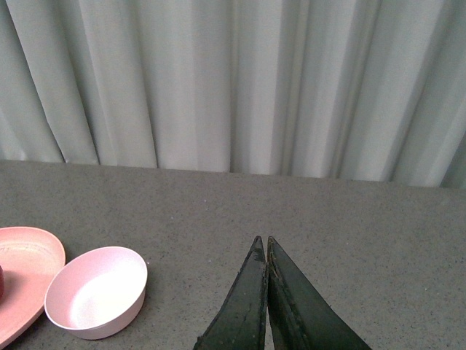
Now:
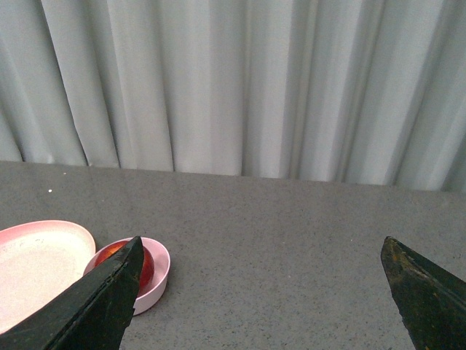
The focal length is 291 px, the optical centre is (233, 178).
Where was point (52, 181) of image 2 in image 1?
[23, 181]
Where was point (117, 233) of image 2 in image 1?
[93, 239]
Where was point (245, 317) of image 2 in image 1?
hidden
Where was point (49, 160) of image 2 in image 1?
[22, 157]
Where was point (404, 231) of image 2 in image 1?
[403, 232]
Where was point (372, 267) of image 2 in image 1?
[370, 275]
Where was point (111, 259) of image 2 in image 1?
on the gripper
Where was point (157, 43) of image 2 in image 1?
[134, 27]
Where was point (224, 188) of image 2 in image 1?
[211, 186]
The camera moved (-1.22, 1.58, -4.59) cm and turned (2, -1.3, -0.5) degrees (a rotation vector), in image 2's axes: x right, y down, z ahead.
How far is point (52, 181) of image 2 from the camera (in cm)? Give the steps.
In image 1: (23, 181)
Lens distortion: small
Without the rotation = (23, 181) rotated by (-2, 1.3, 0.5) degrees = (33, 189)
Disparity in x = 33 - 52 = -19 px
Pixels from centre = 33 - 233 = -200 px
Depth = (focal length · move right - pixels from centre · move ahead) / disparity = (291 · (-1.22) - (-200) · (-4.59)) / (-19) = (-355.02 - 918) / (-19) = -1273.02 / (-19) = 67.0 cm
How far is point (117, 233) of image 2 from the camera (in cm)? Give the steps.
In image 1: (93, 239)
Lens distortion: small
Without the rotation = (93, 239) rotated by (-2, 1.3, 0.5) degrees = (99, 248)
Disparity in x = 99 - 117 = -18 px
Pixels from centre = 99 - 233 = -134 px
Depth = (focal length · move right - pixels from centre · move ahead) / disparity = (291 · (-1.22) - (-134) · (-4.59)) / (-18) = (-355.02 - 615.06) / (-18) = -970.08 / (-18) = 53.9 cm
